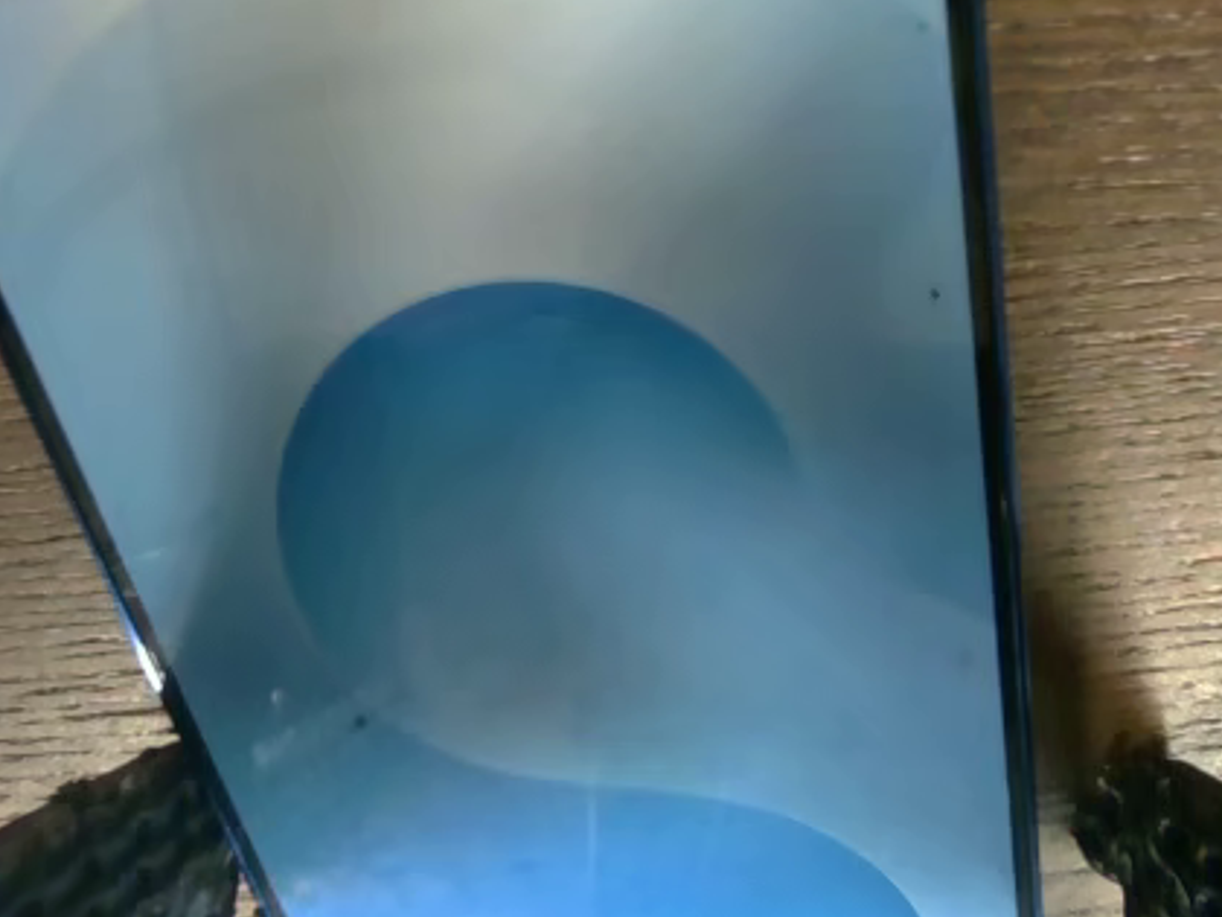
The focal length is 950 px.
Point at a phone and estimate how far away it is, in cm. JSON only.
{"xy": [472, 237], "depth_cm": 7.5}
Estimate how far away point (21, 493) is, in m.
0.09
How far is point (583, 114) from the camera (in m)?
0.07
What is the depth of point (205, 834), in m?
0.09
